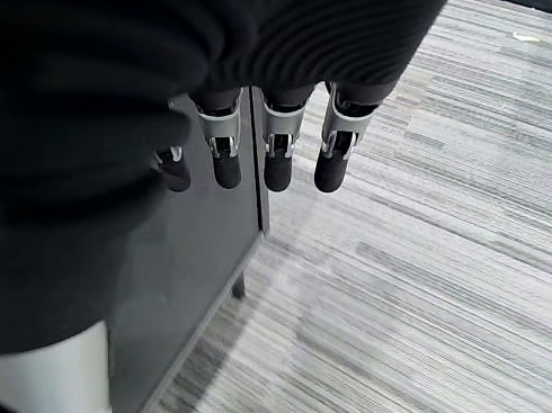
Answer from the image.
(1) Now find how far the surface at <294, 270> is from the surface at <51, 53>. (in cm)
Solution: 64.0 centimeters.
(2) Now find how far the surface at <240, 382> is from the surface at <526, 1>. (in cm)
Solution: 120.5 centimeters.
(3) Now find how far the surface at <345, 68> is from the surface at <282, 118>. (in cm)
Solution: 7.6 centimeters.
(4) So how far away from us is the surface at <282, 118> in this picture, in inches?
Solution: 6.1 inches.
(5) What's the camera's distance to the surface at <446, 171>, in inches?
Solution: 30.8 inches.
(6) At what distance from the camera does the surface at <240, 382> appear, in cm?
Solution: 55.6 centimeters.
